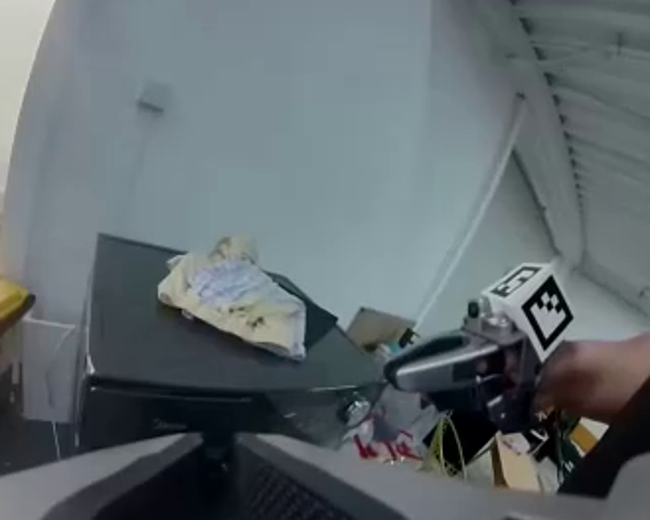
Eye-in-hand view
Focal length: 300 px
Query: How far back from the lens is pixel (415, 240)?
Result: 1796 mm.
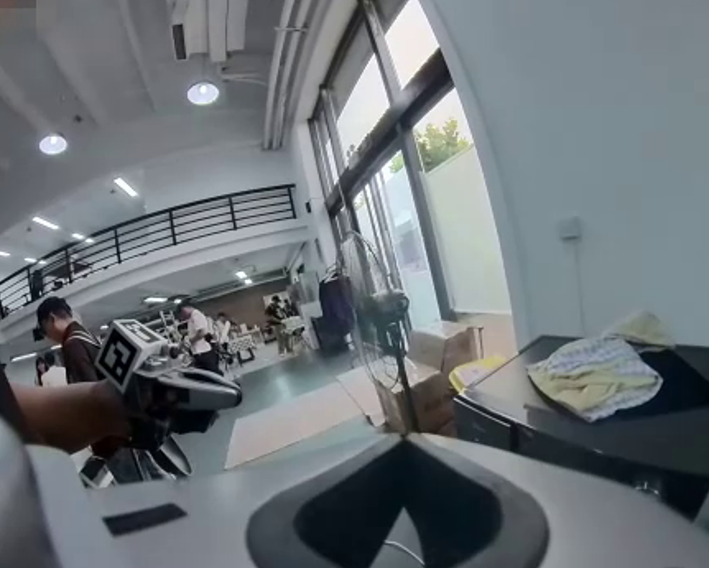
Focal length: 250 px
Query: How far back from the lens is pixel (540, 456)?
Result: 333 mm.
